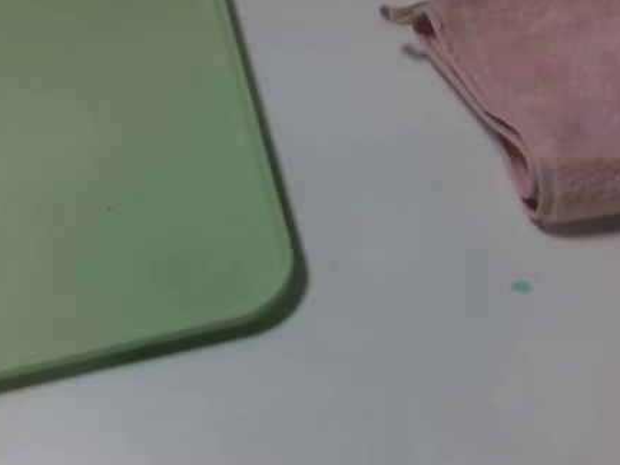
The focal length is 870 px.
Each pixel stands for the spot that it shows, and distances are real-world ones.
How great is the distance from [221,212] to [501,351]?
15.2cm

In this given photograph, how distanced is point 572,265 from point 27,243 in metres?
0.27

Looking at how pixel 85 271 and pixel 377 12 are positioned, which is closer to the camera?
pixel 85 271

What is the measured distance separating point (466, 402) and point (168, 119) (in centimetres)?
22.1

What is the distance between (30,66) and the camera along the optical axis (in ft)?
1.66

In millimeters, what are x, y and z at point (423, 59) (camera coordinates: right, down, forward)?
(62, -96, 492)

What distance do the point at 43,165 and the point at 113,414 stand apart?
0.15 meters

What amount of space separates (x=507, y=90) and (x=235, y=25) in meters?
0.16

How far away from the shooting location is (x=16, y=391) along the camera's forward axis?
1.285 ft

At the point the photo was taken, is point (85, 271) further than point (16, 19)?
No

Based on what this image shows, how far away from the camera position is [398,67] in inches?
19.27

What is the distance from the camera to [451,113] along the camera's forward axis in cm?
46.9

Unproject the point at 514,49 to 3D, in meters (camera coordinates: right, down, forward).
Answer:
(0.107, -0.095, 0.469)

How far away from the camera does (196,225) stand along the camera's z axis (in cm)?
43.4

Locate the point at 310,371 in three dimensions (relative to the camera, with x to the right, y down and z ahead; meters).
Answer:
(0.000, 0.063, 0.390)

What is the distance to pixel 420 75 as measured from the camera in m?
0.48

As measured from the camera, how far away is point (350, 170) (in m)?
0.45

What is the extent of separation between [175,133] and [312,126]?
7.4 centimetres

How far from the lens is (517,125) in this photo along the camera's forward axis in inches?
17.13

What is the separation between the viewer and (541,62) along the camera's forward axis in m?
0.46

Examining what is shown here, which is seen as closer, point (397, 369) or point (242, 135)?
point (397, 369)
